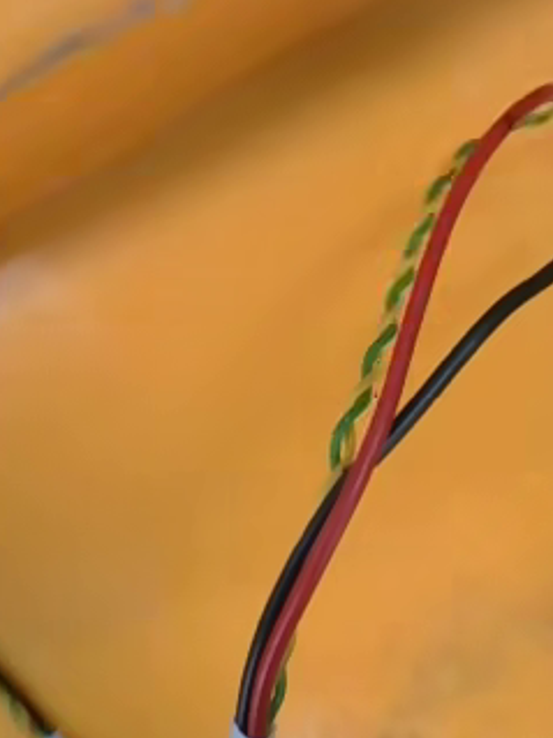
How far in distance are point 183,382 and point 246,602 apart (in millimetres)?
45

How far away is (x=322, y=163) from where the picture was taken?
0.150 metres

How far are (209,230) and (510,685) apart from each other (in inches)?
4.02

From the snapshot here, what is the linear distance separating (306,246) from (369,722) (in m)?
0.095

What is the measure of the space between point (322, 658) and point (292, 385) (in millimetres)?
56

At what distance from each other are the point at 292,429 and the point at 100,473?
0.037m

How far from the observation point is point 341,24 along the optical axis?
0.144 m

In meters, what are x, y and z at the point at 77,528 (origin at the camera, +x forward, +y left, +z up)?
(0.173, 0.038, -0.031)

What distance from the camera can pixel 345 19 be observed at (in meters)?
0.143

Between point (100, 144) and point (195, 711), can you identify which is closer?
point (100, 144)

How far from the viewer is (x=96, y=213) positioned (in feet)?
0.513

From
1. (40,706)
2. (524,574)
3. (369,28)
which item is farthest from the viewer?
(40,706)

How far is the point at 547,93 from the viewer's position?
143 millimetres

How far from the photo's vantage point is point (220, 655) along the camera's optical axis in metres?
0.177

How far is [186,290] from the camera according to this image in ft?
0.519

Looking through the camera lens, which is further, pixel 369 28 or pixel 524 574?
pixel 524 574

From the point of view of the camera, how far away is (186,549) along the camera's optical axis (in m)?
0.172

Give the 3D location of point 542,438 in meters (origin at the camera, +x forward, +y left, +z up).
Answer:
(0.158, -0.046, -0.012)

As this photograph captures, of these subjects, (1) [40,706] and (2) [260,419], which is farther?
(1) [40,706]

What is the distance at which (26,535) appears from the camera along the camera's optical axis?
17.5cm

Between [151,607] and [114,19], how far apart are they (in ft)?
0.390

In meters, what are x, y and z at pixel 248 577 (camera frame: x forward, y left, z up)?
(0.172, 0.005, -0.040)

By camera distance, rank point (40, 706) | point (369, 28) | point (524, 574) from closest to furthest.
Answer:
point (369, 28) < point (524, 574) < point (40, 706)
